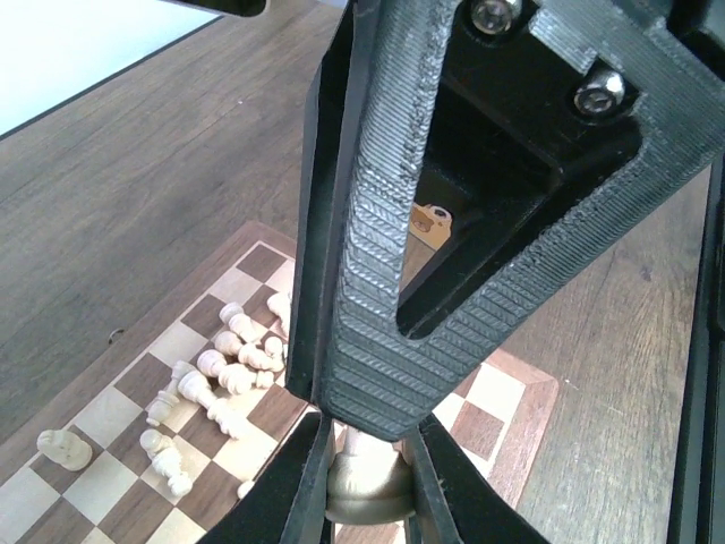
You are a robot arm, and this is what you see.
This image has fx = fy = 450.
Depth to the point at <431, 379>, please. Answer in m. Just the number.
Answer:
0.066
Depth to the point at <24, 244>, please. Answer in m. Just the number.
Answer:
0.397
Depth to the point at <178, 152>, please. Answer in m. Just the number.
Answer:
0.484
Depth to the point at <472, 332>, please. Answer in m. Just the number.
Answer:
0.067
